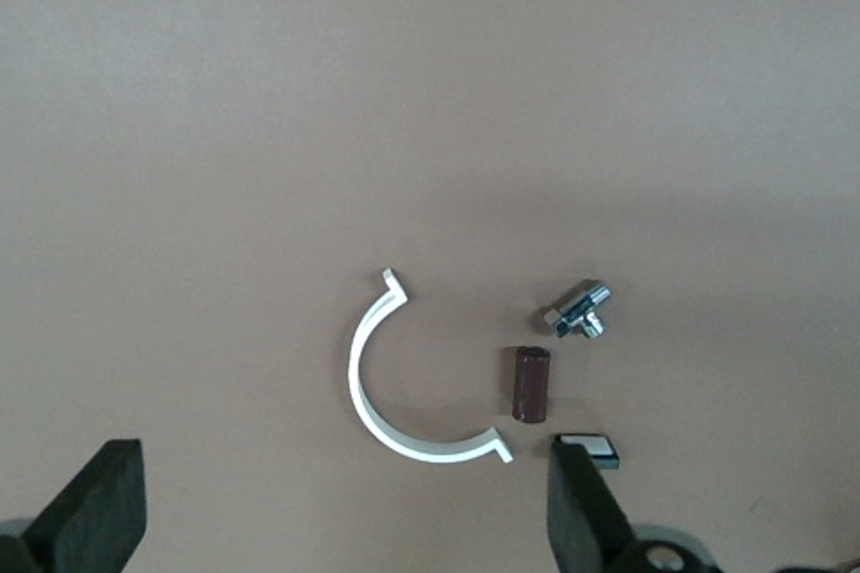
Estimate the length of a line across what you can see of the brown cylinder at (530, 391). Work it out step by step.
True size ≈ 6.5 cm
Endpoints: (528, 422), (533, 347)
Size in the image = √((533 − 528)² + (422 − 347)²) = 75 px
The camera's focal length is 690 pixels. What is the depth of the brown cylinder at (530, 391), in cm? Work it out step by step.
Depth = focal length × true size ÷ size in the image = 690 × 6.5 ÷ 75 = 59.8 cm
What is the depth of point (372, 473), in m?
0.626
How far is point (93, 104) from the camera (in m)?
0.570
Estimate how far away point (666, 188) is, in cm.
59.3
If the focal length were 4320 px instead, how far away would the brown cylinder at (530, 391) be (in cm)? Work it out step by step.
Depth = focal length × true size ÷ size in the image = 4320 × 6.5 ÷ 75 = 374.4 cm
